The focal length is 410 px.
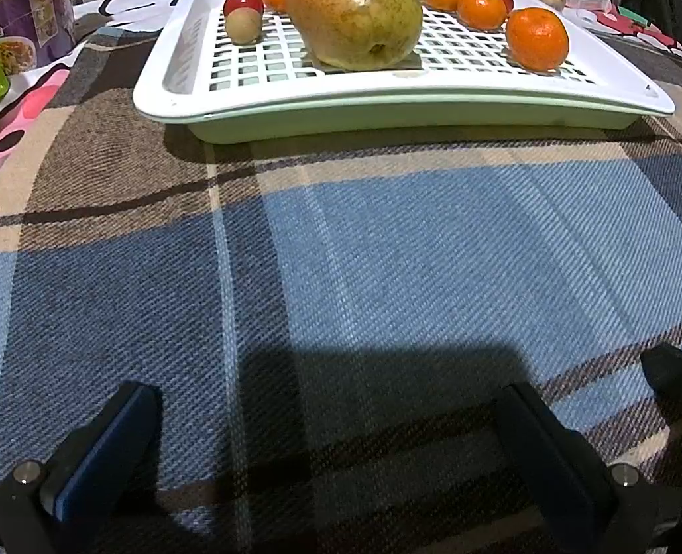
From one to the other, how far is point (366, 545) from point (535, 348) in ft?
0.266

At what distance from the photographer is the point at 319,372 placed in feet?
0.384

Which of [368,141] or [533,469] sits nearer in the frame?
[533,469]

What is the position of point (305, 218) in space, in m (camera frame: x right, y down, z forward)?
(-0.013, -0.022, 0.152)

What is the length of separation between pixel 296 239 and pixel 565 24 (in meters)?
0.305

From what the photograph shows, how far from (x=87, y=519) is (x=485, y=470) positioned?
0.101 m

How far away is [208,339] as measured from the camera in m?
0.121

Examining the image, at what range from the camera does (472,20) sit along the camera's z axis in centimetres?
25.5

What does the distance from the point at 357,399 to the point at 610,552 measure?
8.0cm

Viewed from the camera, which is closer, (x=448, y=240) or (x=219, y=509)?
(x=219, y=509)

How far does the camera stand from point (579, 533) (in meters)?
0.058

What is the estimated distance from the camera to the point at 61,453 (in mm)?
68

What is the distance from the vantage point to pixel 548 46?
200 mm

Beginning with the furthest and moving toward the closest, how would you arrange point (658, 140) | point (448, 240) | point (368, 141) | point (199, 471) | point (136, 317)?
1. point (658, 140)
2. point (368, 141)
3. point (448, 240)
4. point (136, 317)
5. point (199, 471)

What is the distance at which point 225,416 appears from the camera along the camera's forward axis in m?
0.107

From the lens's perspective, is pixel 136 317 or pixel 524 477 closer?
pixel 524 477

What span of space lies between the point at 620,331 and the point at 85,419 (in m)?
0.186

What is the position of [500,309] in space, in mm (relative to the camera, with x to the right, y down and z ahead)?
(54, 11, 132)

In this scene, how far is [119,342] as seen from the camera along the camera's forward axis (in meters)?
0.118

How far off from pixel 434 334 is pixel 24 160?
8.38 inches

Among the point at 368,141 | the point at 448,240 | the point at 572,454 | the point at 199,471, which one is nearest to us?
the point at 572,454

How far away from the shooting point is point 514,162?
18.0cm

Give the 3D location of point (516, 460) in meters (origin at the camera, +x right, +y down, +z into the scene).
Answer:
(0.047, 0.049, 0.093)
